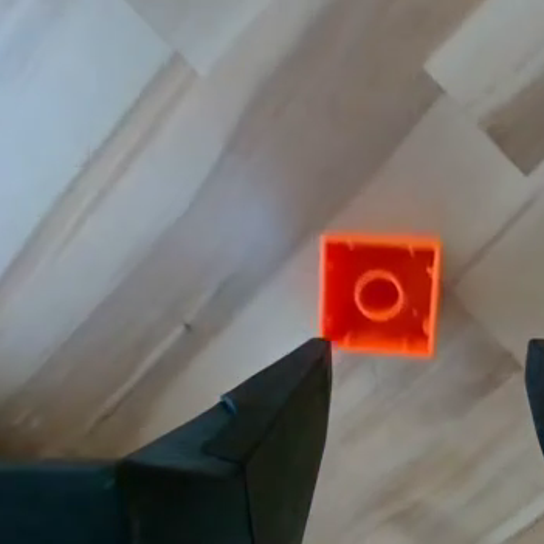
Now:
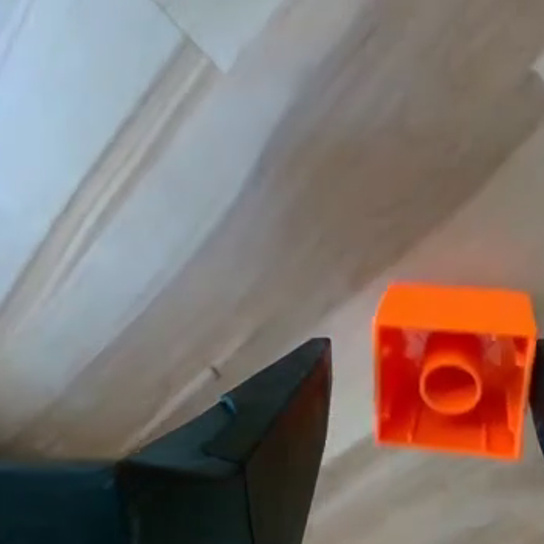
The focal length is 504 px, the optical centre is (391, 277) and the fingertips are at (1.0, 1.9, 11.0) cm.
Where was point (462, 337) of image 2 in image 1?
[388, 252]
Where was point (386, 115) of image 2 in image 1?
[320, 105]
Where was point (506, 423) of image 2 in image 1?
[421, 326]
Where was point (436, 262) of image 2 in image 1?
[361, 216]
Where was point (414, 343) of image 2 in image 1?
[352, 258]
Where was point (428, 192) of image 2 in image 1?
[352, 162]
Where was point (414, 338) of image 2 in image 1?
[352, 254]
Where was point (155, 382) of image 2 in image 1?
[131, 344]
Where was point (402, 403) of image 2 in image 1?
[342, 311]
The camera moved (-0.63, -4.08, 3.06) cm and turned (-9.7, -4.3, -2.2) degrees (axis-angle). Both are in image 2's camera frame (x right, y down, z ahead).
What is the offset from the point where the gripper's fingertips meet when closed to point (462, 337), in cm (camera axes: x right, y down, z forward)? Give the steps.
Match in image 1: (388, 252)
Lens distortion: small
Without the rotation = (388, 252) rotated by (9.7, 4.3, 2.2) degrees = (429, 165)
Parallax in y = 165 - 337 = -172 px
Pixels from centre = 165 - 277 = -112 px
Depth = (focal length · move down - pixels from centre · move ahead) / parallax = (504 · (-4.08) - (-112) · 3.06) / (-172) = (-2056.32 - (-342.72)) / (-172) = -1713.6 / (-172) = 10.0 cm
Right of the camera = (x - centre x) · depth / focal length = (462 - 391) · 10.0 / 504 = 1.4 cm
Down from the camera = (y - centre y) · depth / focal length = (337 - 277) · 10.0 / 504 = 1.2 cm
Offset = (right, down, depth) - fingertips = (1.4, 1.2, 10.0) - (1.0, 1.9, 11.0) = (0.4, -0.7, -1.0) cm
Is that point where the fingertips would close? maybe
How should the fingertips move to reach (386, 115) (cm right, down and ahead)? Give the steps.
Match in image 1: (320, 105)
Lens distortion: small
Without the rotation = (320, 105) rotated by (9.7, 4.3, 2.2) degrees = (363, 2)
Parallax in y = 2 - 115 = -113 px
Pixels from centre = 2 - 277 = -275 px
Depth = (focal length · move down - pixels from centre · move ahead) / parallax = (504 · (-4.08) - (-275) · 3.06) / (-113) = (-2056.32 - (-841.5)) / (-113) = -1214.82 / (-113) = 10.8 cm
Right of the camera = (x - centre x) · depth / focal length = (386 - 391) · 10.8 / 504 = -0.1 cm
Down from the camera = (y - centre y) · depth / focal length = (115 - 277) · 10.8 / 504 = -3.5 cm
Offset = (right, down, depth) - fingertips = (-0.1, -3.5, 10.8) - (1.0, 1.9, 11.0) = (-1.1, -5.4, -0.2) cm
Is that point where the fingertips would close? no
